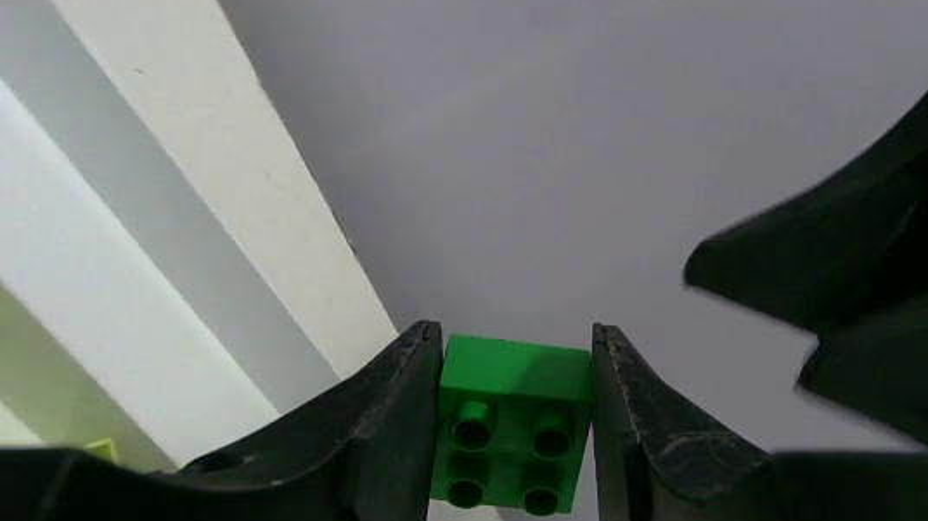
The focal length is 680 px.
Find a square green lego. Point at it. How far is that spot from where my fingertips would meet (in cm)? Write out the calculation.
Where the fingertips would meet: at (516, 339), depth ≈ 14.9 cm
Square green lego: at (513, 398), depth ≈ 13.3 cm
Forward = object depth - fingertip depth = 13.3 - 14.9 = -1.6 cm
Right of the fingertips ≈ 0.0 cm
Down from the fingertips ≈ 1.0 cm
Distance = sqrt(forward^2 + right^2 + down^2) = sqrt((-1.6)^2 + 0.0^2 + 1.0^2) = 1.9 cm
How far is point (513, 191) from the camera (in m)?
0.448
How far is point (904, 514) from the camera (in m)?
0.031
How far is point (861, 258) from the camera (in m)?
0.196
